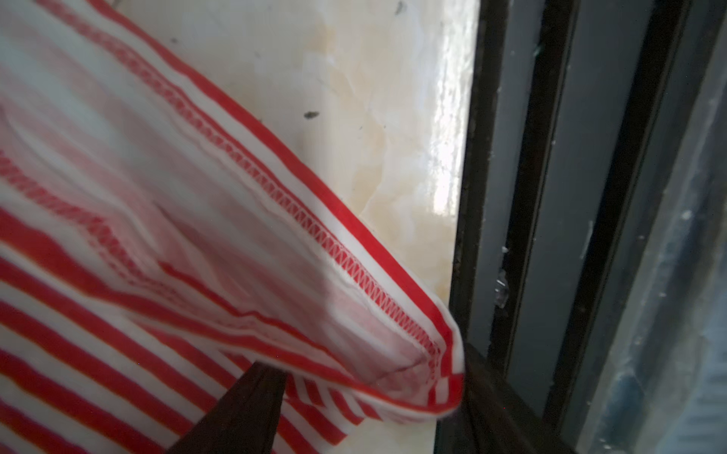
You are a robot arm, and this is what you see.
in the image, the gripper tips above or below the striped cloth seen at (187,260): below
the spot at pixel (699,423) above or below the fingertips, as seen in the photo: below
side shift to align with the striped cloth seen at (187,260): 55 millimeters to the left
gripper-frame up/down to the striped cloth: 42 millimeters up
